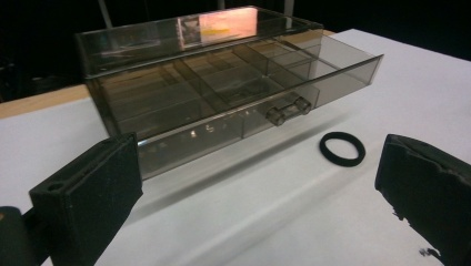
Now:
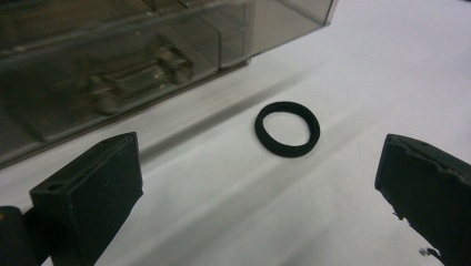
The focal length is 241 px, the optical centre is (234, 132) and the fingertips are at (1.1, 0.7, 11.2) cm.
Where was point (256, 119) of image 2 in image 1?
[319, 142]
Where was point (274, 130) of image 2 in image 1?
[334, 149]
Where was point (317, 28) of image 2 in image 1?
[363, 86]
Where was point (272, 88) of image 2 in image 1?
[327, 123]
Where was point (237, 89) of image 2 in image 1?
[302, 123]
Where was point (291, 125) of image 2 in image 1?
[345, 147]
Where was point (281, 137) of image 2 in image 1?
[340, 154]
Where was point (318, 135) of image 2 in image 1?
[364, 154]
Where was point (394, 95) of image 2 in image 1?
[417, 130]
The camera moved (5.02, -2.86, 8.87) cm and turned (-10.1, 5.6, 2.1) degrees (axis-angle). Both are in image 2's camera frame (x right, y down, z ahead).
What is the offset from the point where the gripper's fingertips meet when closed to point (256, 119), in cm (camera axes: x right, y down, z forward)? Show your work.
In image 1: (319, 142)
Lens distortion: small
With the camera's turn undone = (319, 142) rotated by (10.1, -5.6, -2.1) degrees = (293, 97)
Parallax in x = 293 - 256 = 37 px
Pixels from centre = 293 - 234 = 59 px
Depth = (focal length * move right - pixels from centre * move ahead) / parallax = (241 * 5.02 - 59 * 8.87) / 37 = (1209.82 - 523.33) / 37 = 686.49 / 37 = 18.6 cm
Right of the camera = (x - centre x) * depth / focal length = (256 - 234) * 18.6 / 241 = 1.7 cm
Down from the camera = (y - centre y) * depth / focal length = (119 - 132) * 18.6 / 241 = -1.0 cm
Offset = (right, down, depth) - fingertips = (1.7, -1.0, 18.6) - (1.1, 0.7, 11.2) = (0.6, -1.7, 7.4) cm
Is that point where the fingertips would close? no
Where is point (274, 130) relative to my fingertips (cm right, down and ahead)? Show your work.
In image 1: (334, 149)
Lens distortion: small
With the camera's turn undone = (334, 149) rotated by (10.1, -5.6, -2.1) degrees = (307, 103)
Parallax in x = 307 - 274 = 33 px
Pixels from centre = 307 - 234 = 73 px
Depth = (focal length * move right - pixels from centre * move ahead) / parallax = (241 * 5.02 - 73 * 8.87) / 33 = (1209.82 - 647.51) / 33 = 562.31 / 33 = 17.0 cm
Right of the camera = (x - centre x) * depth / focal length = (274 - 234) * 17.0 / 241 = 2.8 cm
Down from the camera = (y - centre y) * depth / focal length = (130 - 132) * 17.0 / 241 = -0.1 cm
Offset = (right, down, depth) - fingertips = (2.8, -0.1, 17.0) - (1.1, 0.7, 11.2) = (1.7, -0.8, 5.8) cm
Is that point where the fingertips would close? no
